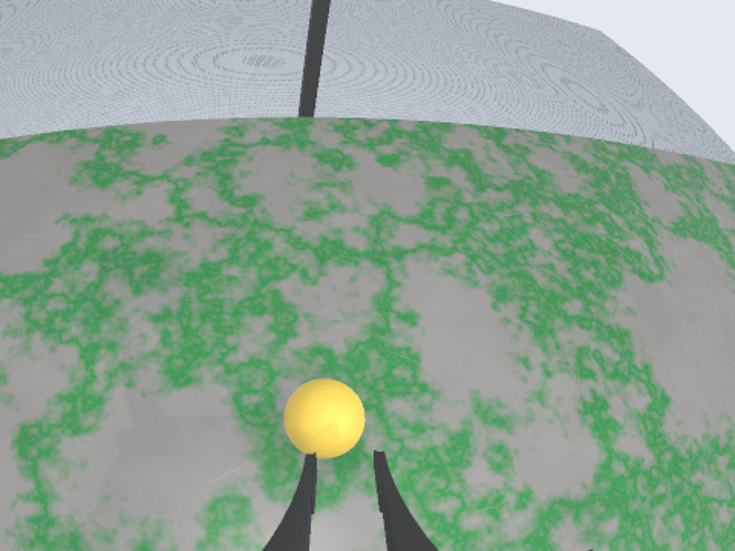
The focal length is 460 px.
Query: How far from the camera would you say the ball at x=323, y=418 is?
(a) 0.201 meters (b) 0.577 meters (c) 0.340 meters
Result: a
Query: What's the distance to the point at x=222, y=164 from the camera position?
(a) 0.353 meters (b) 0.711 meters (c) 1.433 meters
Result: a
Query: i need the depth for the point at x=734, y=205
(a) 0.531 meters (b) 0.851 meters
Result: a
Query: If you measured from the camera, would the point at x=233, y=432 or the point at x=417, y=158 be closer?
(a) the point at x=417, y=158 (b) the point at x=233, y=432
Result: b
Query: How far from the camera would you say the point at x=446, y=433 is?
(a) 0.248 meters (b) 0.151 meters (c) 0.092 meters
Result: a
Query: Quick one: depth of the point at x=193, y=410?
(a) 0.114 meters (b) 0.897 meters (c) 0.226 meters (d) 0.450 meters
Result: c
